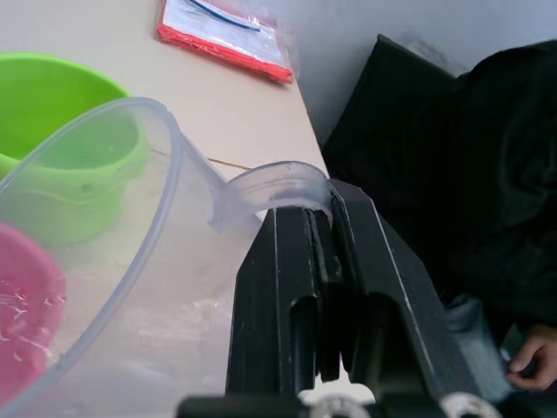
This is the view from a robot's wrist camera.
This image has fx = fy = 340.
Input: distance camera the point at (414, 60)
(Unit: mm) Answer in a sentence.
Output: Looking through the camera, the point at (414, 60) is about 790 millimetres away.
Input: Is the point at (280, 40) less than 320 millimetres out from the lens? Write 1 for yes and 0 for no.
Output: 0
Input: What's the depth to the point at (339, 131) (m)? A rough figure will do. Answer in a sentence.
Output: From the viewpoint of this photo, the point at (339, 131) is 0.88 metres away.
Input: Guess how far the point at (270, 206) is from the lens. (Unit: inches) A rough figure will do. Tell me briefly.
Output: The point at (270, 206) is at a depth of 3 inches.
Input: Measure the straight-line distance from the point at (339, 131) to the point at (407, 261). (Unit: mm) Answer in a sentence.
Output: The Euclidean distance from the point at (339, 131) to the point at (407, 261) measures 853 millimetres.
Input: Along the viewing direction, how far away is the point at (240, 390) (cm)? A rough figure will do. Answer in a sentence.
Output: The point at (240, 390) lies at roughly 6 centimetres from the camera.
